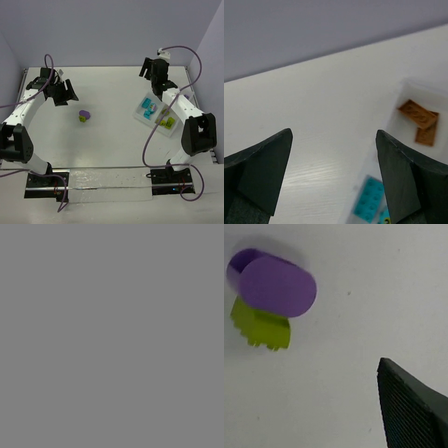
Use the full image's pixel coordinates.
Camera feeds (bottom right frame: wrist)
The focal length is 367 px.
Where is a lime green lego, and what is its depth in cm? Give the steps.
Position in the image: (260, 328)
Endpoints: (251, 346), (267, 312)
Size in the image = √((267 - 251)² + (346 - 312)²) = 38 px
Real size ≈ 2.7 cm
Depth = focal length · real size / size in the image = 367 · 2.7 / 38 = 26.1 cm
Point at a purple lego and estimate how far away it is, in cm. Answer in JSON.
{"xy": [274, 284], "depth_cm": 26.1}
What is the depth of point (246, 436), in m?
0.341
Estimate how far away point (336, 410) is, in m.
0.384
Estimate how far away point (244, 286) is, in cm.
25.0
